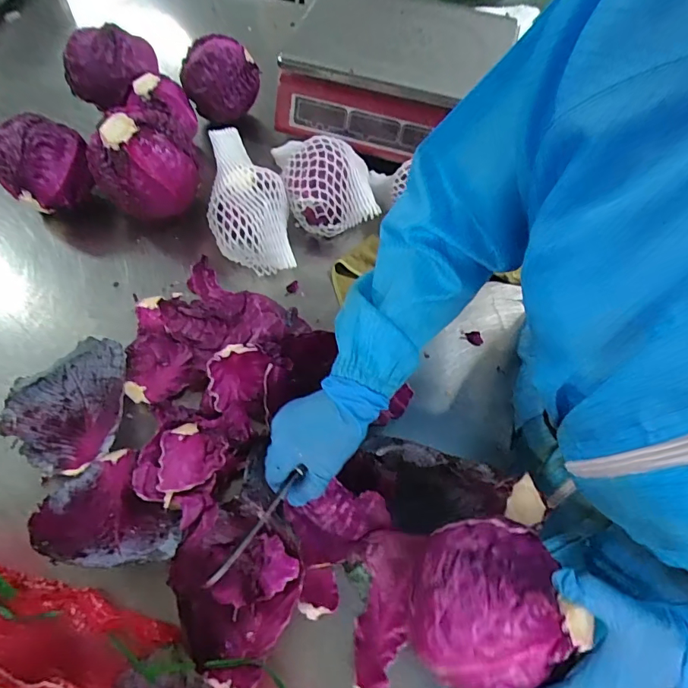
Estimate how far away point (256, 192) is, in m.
0.531
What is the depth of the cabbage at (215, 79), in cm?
66.3
